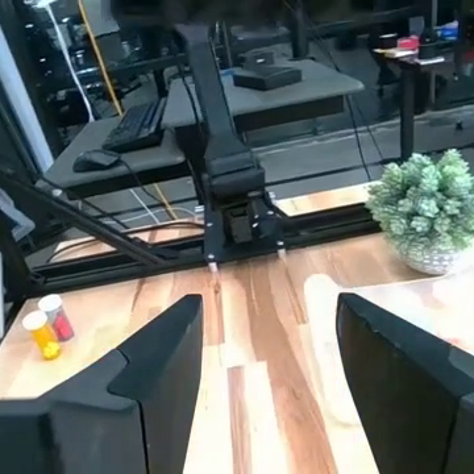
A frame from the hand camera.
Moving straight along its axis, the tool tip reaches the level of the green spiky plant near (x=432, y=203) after 14.4 in.
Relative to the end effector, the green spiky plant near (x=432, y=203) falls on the right.
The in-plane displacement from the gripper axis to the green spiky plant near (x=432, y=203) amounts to 8.3 in to the right and 3.1 in down.
